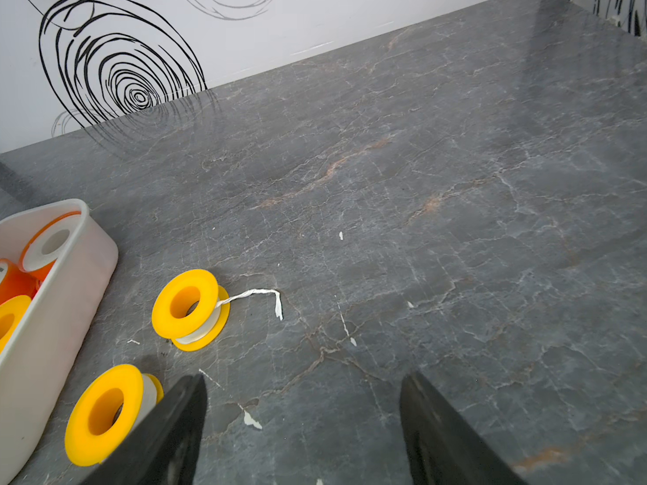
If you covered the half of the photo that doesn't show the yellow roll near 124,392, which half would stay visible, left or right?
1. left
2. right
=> 1. left
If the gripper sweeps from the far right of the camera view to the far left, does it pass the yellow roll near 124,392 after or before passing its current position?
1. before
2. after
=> 2. after
